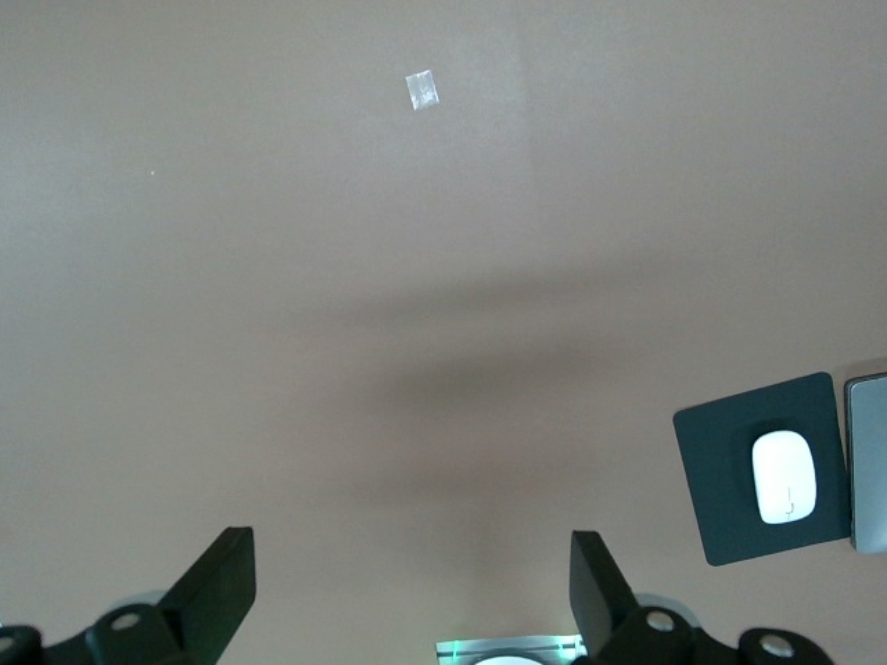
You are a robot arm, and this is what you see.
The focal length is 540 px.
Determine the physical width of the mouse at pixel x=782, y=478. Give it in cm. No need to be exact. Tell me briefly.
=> Looks like 6 cm.
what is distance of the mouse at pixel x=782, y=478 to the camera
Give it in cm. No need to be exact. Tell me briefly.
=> Maybe 57 cm.
